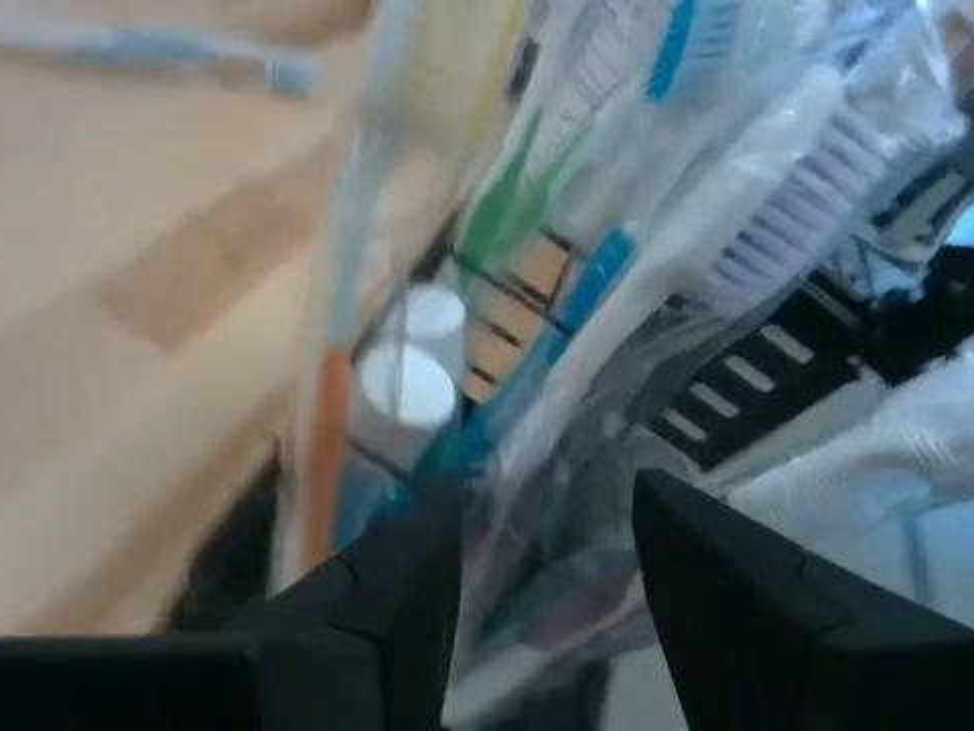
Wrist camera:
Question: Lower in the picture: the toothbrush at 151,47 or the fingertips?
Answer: the fingertips

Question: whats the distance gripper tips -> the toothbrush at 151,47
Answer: around 33.8 cm

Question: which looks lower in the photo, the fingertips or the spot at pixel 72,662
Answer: the spot at pixel 72,662

